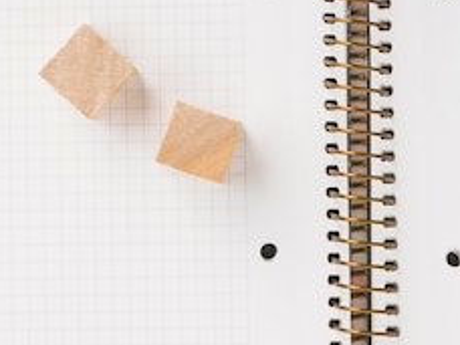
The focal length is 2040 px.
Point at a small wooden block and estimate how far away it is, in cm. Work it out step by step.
Location: (87, 71)
Opposite edges: (59, 49), (116, 93)
Span in the image = sqrt((116 - 59)^2 + (93 - 49)^2) = 72 px
Physical span: about 2.1 cm
Distance from the camera = focal length * physical span / span in the image = 2040 * 2.1 / 72 = 59.5 cm
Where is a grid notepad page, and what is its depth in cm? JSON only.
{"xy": [27, 190], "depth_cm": 60.2}
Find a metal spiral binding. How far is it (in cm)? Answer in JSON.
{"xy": [358, 140], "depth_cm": 60.0}
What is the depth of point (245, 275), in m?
0.60
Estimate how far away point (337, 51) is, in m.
0.60
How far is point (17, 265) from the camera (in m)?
0.60
